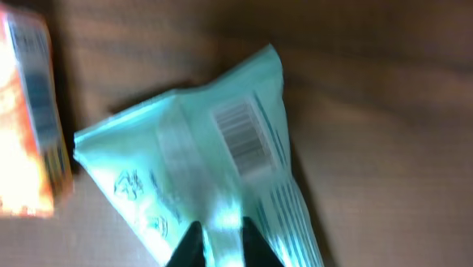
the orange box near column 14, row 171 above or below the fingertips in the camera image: above
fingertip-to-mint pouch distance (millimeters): 32
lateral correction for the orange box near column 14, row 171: left
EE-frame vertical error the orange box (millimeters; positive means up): +24
